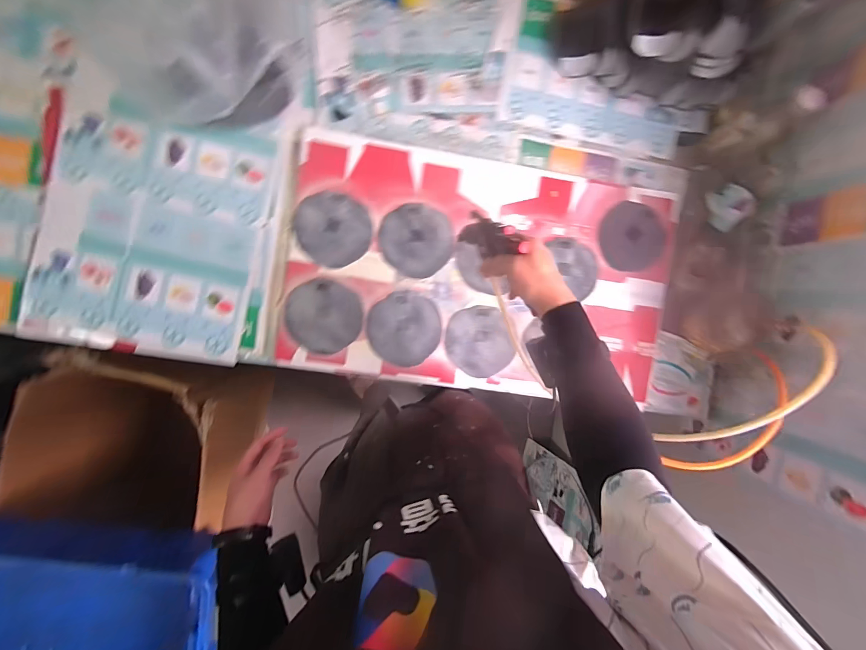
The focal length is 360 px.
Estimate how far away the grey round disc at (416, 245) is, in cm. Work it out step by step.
Endpoints: (377, 240), (454, 240)
Actual size ~ 15.5 cm
Apparent size = 454 - 377 = 77 px
Distance from the camera = focal length * actual size / apparent size = 360 * 15.5 / 77 = 72.5 cm
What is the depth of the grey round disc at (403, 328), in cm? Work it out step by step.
Endpoints: (403, 289), (403, 367)
Actual size ~ 15.5 cm
Apparent size = 367 - 289 = 78 px
Distance from the camera = focal length * actual size / apparent size = 360 * 15.5 / 78 = 71.5 cm
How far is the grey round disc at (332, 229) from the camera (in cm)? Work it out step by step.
Endpoints: (292, 229), (372, 229)
Actual size ~ 15.7 cm
Apparent size = 372 - 292 = 80 px
Distance from the camera = focal length * actual size / apparent size = 360 * 15.7 / 80 = 70.7 cm
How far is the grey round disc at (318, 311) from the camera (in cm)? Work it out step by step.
Endpoints: (282, 316), (363, 316)
Actual size ~ 15.6 cm
Apparent size = 363 - 282 = 81 px
Distance from the camera = focal length * actual size / apparent size = 360 * 15.6 / 81 = 69.3 cm
